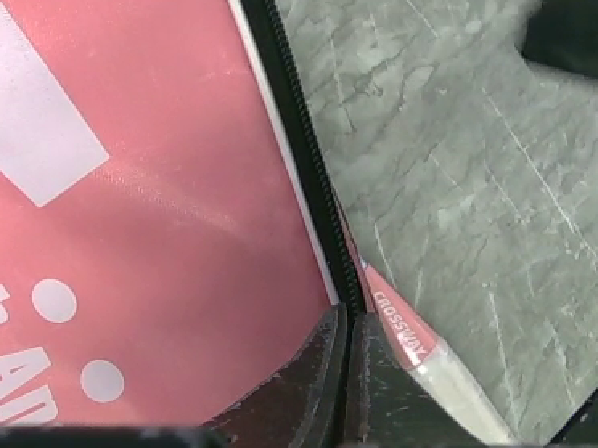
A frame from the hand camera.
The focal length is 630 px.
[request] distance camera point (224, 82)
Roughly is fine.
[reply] The estimated depth of point (224, 82) from the camera is 16 cm.
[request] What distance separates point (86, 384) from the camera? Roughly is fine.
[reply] The camera's distance to point (86, 384) comes out to 17 cm.
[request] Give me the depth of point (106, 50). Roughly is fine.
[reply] Looking through the camera, point (106, 50) is about 16 cm away.
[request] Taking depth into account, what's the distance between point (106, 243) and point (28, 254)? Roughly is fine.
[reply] Point (106, 243) and point (28, 254) sit about 2 cm from each other.
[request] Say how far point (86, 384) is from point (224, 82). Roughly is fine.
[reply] The estimated distance from point (224, 82) to point (86, 384) is 8 cm.
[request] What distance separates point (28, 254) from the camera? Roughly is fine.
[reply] The camera sees point (28, 254) at a depth of 16 cm.
